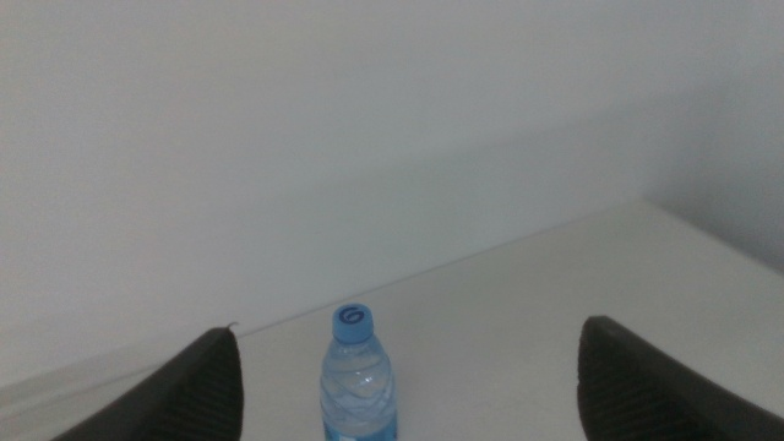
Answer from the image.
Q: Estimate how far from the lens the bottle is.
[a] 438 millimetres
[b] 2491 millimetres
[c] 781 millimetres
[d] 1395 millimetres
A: a
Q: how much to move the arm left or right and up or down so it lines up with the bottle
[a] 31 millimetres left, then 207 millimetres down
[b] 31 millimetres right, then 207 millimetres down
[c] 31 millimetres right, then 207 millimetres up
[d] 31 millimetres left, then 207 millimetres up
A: a
